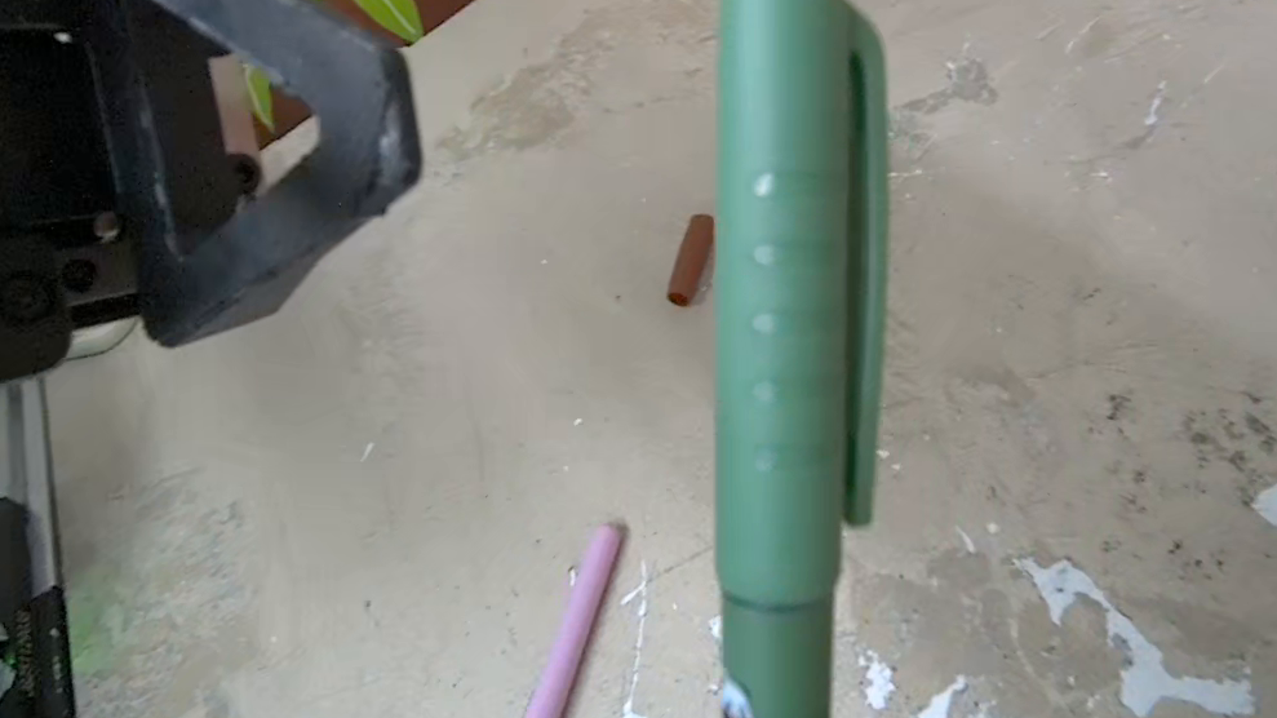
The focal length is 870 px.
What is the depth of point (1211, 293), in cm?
30.8
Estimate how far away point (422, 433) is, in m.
0.38
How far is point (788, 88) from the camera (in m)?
0.08
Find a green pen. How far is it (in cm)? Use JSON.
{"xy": [801, 51], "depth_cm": 7.9}
